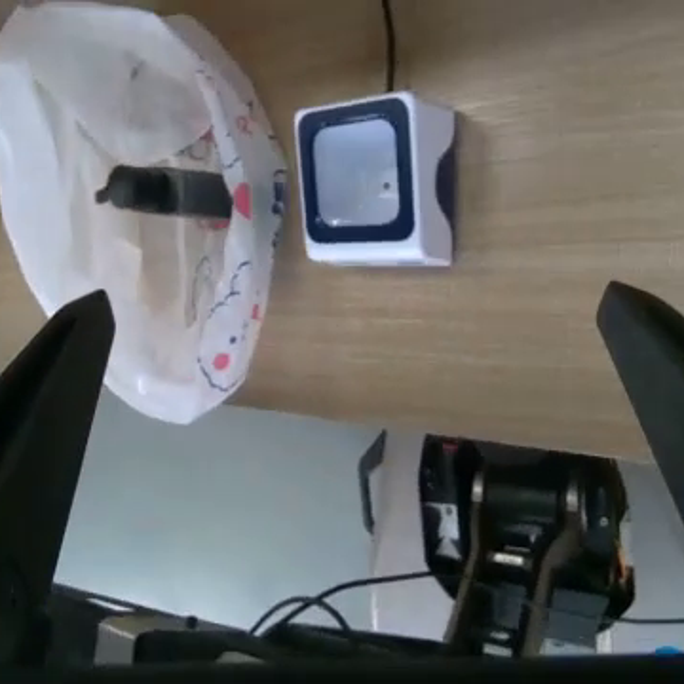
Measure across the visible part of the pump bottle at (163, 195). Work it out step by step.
Physical size: about 3.5 cm
Endpoints: (162, 213), (167, 168)
Size in the image = sqrt((167 - 162)^2 + (213 - 168)^2) = 45 px
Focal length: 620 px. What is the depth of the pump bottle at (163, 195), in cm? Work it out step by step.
Distance from the camera = focal length * physical size / size in the image = 620 * 3.5 / 45 = 48.2 cm
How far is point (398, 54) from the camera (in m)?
0.441
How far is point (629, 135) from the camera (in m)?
0.358
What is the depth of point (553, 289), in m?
0.389
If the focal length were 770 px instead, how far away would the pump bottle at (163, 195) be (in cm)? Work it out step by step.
Distance from the camera = focal length * physical size / size in the image = 770 * 3.5 / 45 = 59.9 cm
